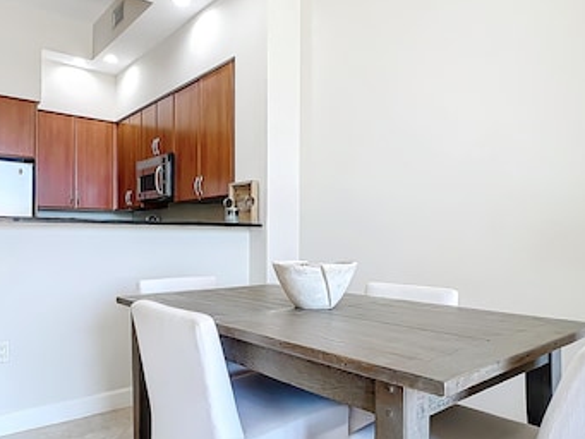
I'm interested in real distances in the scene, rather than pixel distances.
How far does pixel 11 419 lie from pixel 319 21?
302 centimetres

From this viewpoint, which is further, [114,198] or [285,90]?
[114,198]

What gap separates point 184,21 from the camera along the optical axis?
4.13 m

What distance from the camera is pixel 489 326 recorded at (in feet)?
4.47

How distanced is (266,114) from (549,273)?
1.95 metres

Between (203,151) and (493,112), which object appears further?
(203,151)

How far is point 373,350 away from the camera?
1042 mm

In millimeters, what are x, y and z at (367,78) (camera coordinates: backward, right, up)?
(-2922, 446, 857)

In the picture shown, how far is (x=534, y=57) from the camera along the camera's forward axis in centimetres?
220

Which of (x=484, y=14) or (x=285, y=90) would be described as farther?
(x=285, y=90)

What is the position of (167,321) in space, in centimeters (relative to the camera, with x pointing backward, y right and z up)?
(-127, -35, -28)

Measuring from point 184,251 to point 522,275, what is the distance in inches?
74.9

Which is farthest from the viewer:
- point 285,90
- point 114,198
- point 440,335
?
point 114,198

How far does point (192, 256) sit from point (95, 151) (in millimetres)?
2972

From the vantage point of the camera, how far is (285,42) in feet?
10.9

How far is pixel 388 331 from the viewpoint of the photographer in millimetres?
1259

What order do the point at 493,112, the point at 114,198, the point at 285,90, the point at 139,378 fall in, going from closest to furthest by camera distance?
the point at 139,378 → the point at 493,112 → the point at 285,90 → the point at 114,198

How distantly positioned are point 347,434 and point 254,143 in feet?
7.32

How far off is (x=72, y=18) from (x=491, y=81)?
4420mm

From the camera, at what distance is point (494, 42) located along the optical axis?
2.33 m

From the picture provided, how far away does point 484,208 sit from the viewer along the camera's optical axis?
2360 mm

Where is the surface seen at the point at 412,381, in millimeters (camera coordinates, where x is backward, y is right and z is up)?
(-861, 214, -294)

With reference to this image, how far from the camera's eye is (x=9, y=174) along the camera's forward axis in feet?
14.6
